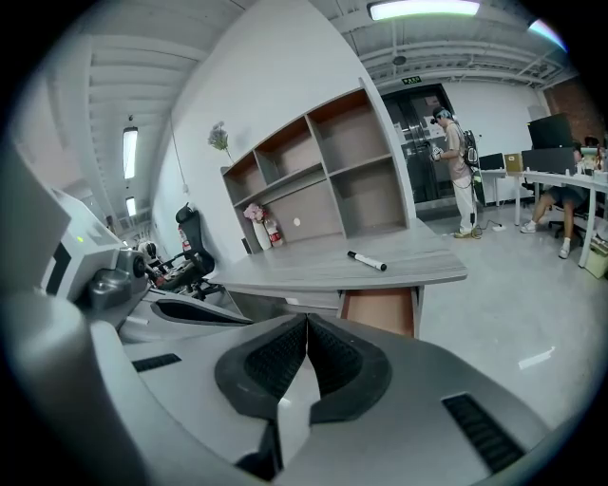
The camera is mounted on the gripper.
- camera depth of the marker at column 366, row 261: 350 mm
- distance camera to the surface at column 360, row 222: 668 mm
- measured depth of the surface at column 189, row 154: 1133 mm
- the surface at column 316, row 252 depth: 555 mm
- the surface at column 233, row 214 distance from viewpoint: 1104 mm
